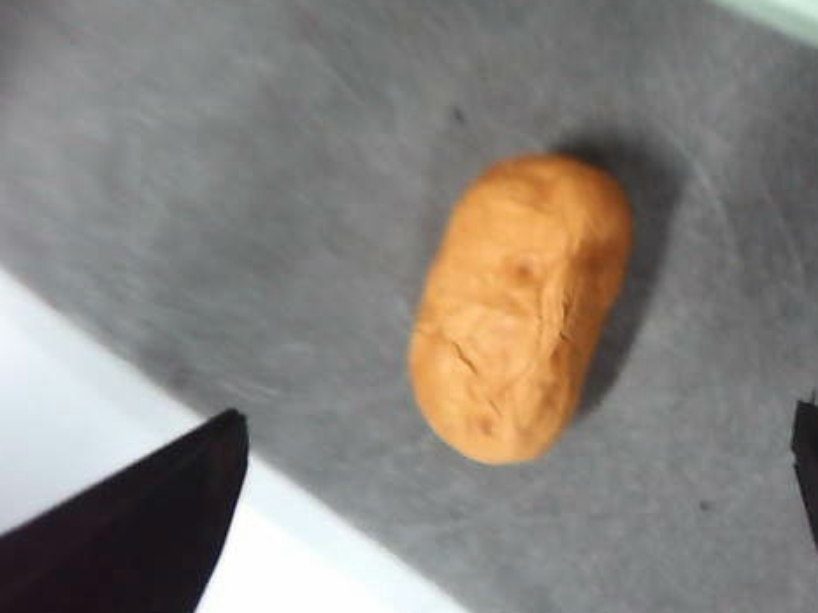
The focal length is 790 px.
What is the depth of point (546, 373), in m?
0.21
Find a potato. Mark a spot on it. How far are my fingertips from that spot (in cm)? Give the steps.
Where the fingertips would meet: at (526, 433), depth ≈ 12.3 cm
Potato: at (527, 273), depth ≈ 21.0 cm
Ahead = object depth − fingertip depth = 21.0 − 12.3 = 8.7 cm
Right of the fingertips ≈ 0.1 cm
Down from the fingertips ≈ -2.2 cm
Straight-line distance = √(ahead² + right² + down²) = √(8.7² + 0.1² + (-2.2)²) = 9.0 cm
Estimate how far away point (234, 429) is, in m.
0.12
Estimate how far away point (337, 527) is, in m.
0.28
